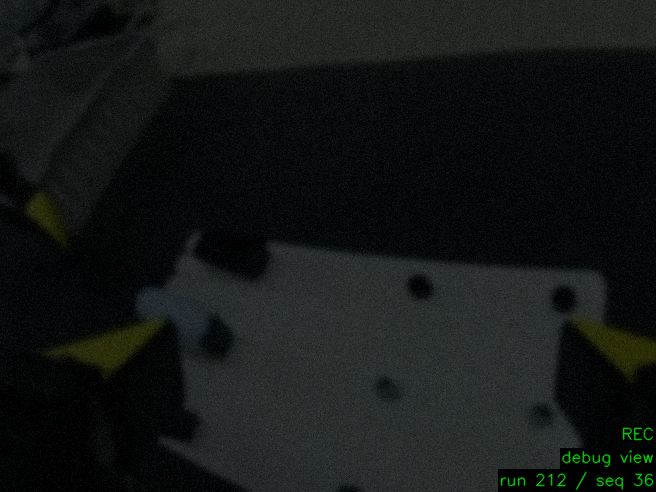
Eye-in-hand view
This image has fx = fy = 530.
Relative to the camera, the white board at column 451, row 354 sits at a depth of 26.8 cm.
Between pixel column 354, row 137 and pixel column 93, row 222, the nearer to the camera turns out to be pixel column 354, row 137.
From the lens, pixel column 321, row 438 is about 27.5 cm away.
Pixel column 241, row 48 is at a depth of 222.6 cm.
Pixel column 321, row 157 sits 39.5 cm from the camera.
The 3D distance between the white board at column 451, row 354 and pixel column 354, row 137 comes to 19.2 cm.
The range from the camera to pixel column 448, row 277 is 29.2 cm.
